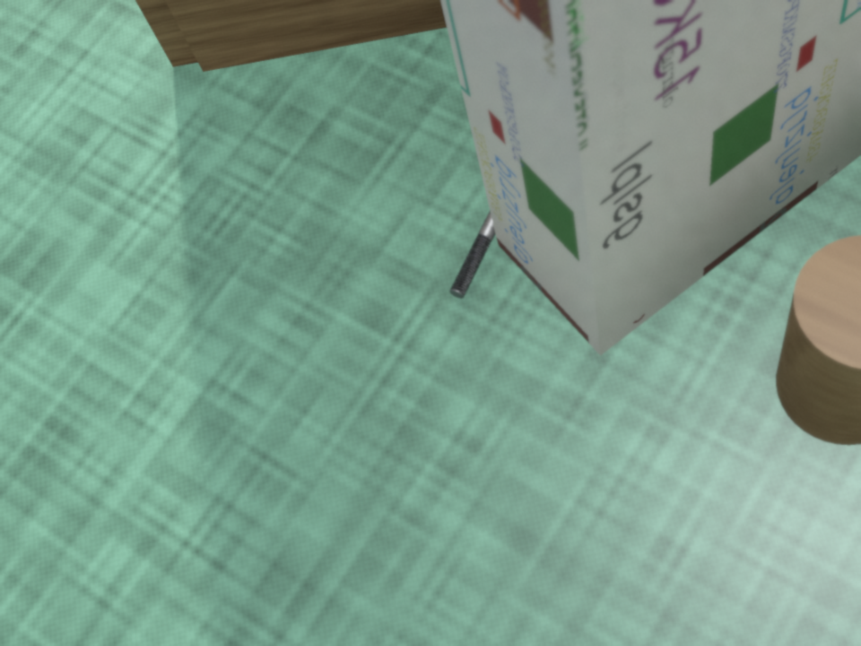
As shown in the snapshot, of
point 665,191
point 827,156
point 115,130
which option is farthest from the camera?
point 115,130

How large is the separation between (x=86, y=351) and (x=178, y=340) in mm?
24

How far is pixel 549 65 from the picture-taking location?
0.663ft

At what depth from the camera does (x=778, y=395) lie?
28.1cm

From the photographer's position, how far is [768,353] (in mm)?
287

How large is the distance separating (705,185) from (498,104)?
5.0 cm

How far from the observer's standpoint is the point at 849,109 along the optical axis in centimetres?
27.8

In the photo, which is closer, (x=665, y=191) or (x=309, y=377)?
(x=665, y=191)

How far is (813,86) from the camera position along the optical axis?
257mm

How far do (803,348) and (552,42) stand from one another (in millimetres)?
91

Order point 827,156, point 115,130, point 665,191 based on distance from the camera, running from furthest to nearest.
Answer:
point 115,130, point 827,156, point 665,191

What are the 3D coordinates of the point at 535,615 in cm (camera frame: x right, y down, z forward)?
(2.3, 6.2, 27.1)

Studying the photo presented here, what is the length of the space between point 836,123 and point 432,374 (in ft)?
0.35

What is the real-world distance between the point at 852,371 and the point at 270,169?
159 mm

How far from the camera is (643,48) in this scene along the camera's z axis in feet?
0.67

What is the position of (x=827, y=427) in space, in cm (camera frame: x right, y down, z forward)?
(8.4, 2.2, 26.9)

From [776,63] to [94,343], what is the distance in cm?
17.7

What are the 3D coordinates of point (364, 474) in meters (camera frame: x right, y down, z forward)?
(-0.015, 0.035, 0.290)

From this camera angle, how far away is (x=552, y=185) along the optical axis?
0.789ft

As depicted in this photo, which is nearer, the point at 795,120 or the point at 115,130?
the point at 795,120

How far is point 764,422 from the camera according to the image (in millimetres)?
281

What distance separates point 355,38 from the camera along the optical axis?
341 millimetres
